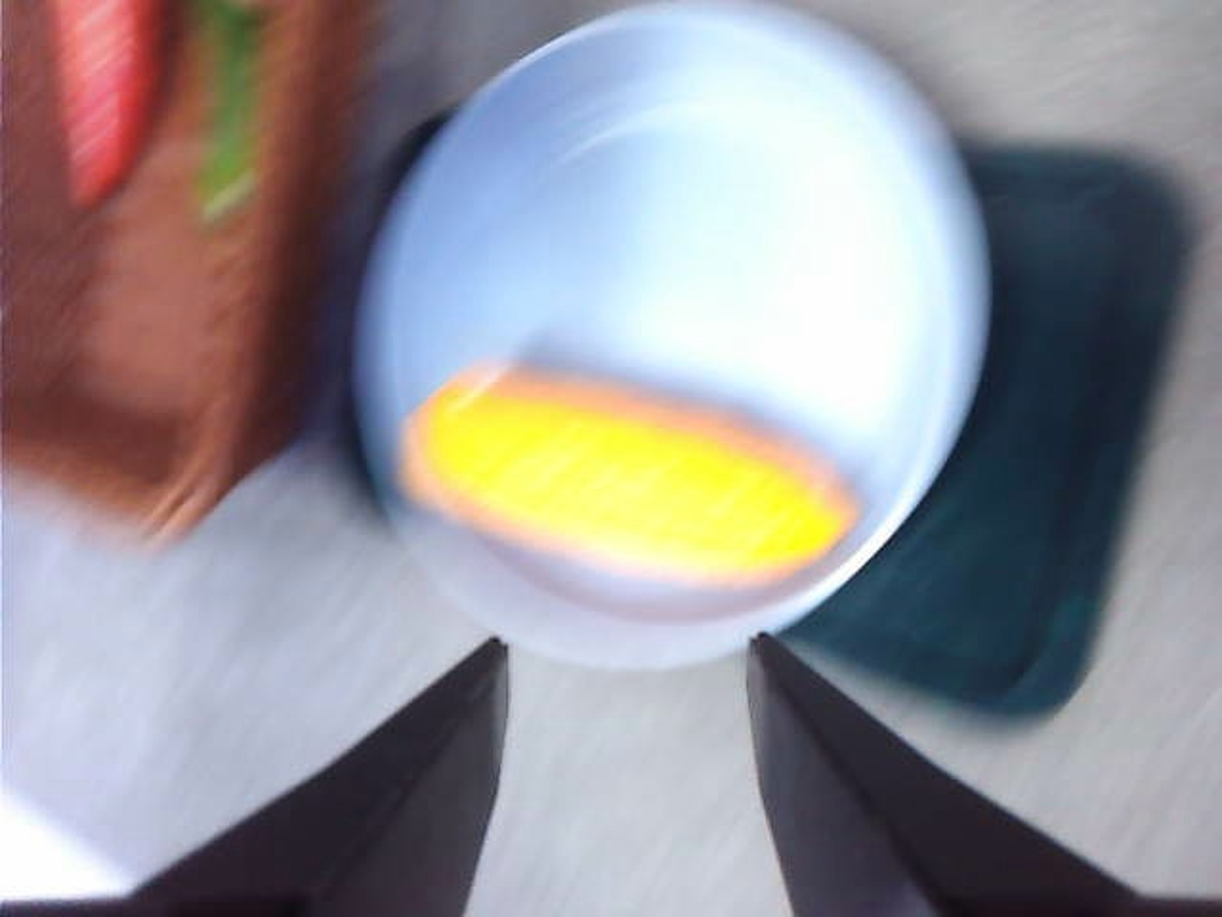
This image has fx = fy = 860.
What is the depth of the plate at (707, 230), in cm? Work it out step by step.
Physical size ~ 23.2 cm
Opposite edges: (450, 597), (885, 65)
Size in pixels = sqrt((885 - 450)**2 + (597 - 65)**2) = 687 px
Depth = focal length * physical size / size in pixels = 860 * 23.2 / 687 = 29.0 cm
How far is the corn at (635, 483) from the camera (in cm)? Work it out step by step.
Physical size ~ 13.7 cm
Opposite edges: (408, 420), (837, 540)
Size in pixels = sqrt((837 - 408)**2 + (540 - 420)**2) = 445 px
Depth = focal length * physical size / size in pixels = 860 * 13.7 / 445 = 26.5 cm
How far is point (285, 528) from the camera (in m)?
0.361
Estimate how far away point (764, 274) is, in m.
0.269
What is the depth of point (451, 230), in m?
0.305
